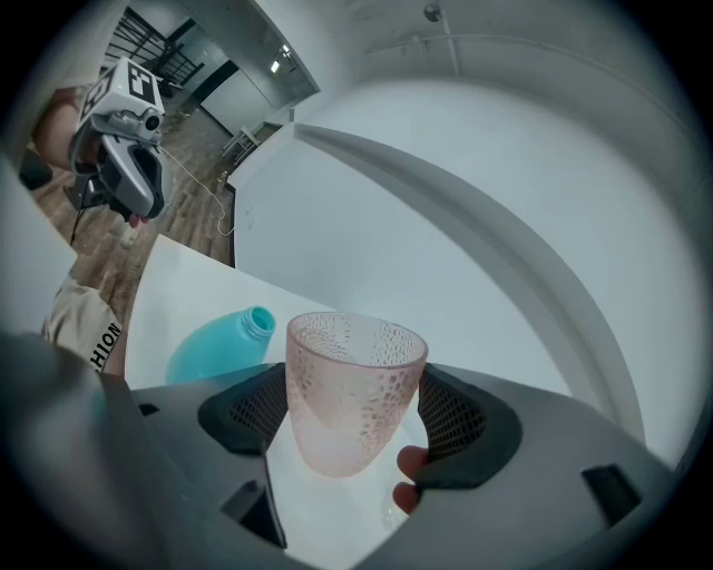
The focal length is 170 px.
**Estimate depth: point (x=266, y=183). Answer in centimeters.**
About 169.7 cm from the camera.

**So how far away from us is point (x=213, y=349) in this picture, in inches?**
Somewhere near 4.0 in.

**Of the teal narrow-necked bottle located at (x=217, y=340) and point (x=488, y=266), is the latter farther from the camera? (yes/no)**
yes

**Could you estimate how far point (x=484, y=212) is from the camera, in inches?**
Its depth is about 20.8 in.

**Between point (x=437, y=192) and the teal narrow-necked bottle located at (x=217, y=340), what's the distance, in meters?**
Straight line: 0.937 m.

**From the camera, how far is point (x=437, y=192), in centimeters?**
71.5 cm.

